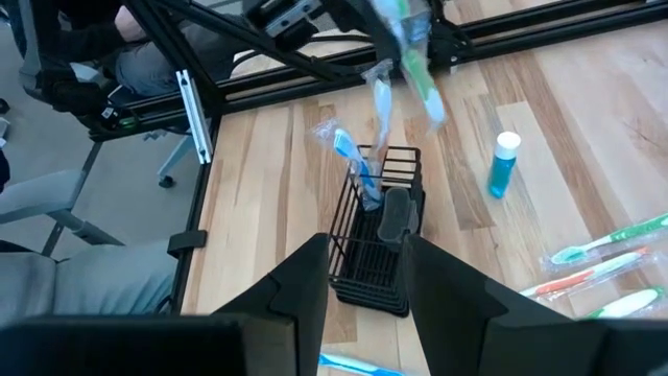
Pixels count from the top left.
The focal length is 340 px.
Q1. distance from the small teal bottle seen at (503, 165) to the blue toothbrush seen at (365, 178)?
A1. 152 mm

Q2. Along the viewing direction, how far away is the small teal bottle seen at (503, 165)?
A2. 366 mm

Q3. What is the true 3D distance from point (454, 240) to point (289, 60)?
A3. 361 mm

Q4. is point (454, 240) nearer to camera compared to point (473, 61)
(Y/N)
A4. Y

